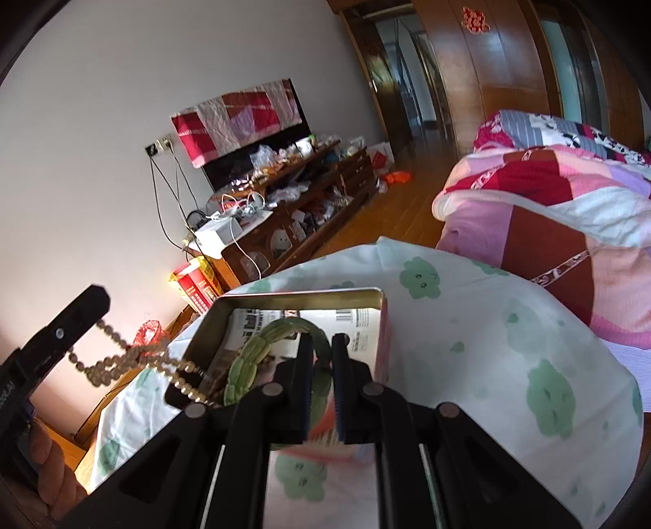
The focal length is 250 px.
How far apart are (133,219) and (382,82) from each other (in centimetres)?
311.8

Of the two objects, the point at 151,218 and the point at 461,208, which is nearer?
the point at 461,208

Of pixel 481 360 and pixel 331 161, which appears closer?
pixel 481 360

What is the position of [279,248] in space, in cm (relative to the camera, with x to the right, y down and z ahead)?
(-20.8, -15.8, 135.3)

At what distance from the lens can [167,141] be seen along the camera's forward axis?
1.098 metres

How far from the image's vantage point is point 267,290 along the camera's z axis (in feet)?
1.109

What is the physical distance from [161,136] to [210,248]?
0.782 m

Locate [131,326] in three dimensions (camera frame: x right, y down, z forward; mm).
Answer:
(-1115, 295, 1169)

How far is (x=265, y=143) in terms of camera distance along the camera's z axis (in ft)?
4.648

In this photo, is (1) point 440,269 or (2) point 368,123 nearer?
(1) point 440,269

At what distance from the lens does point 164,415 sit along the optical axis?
8.81 inches

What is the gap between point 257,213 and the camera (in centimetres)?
120.4

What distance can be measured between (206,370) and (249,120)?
1518mm

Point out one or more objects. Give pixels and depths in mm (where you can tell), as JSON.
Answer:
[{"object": "bead string", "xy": [134, 358]}, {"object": "green bead bracelet", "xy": [261, 350]}, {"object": "tin", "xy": [366, 295], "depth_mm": 230}]

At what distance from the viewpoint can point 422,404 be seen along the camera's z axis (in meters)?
0.166

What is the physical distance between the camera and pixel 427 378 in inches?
7.10

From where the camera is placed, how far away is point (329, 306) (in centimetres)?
25.5

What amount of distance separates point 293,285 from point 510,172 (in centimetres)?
62.1
